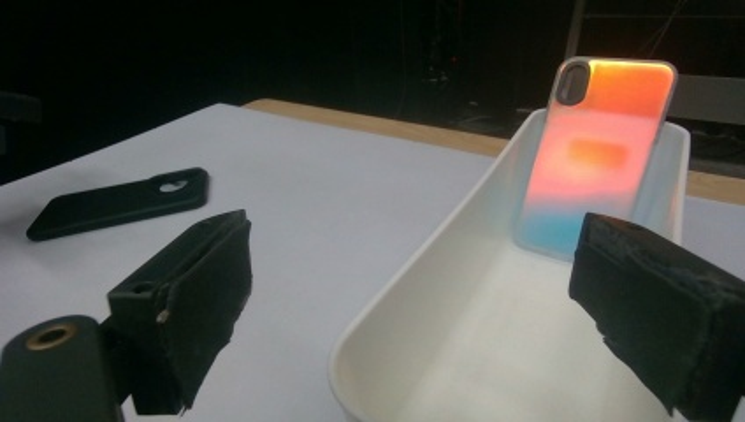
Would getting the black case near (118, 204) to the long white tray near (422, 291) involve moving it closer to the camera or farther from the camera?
Closer

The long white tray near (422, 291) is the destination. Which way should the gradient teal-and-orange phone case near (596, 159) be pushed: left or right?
Left

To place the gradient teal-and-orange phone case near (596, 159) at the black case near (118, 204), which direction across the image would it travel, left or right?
Left

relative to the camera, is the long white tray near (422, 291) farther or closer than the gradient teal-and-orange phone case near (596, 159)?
Closer

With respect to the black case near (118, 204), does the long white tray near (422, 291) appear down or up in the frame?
Down

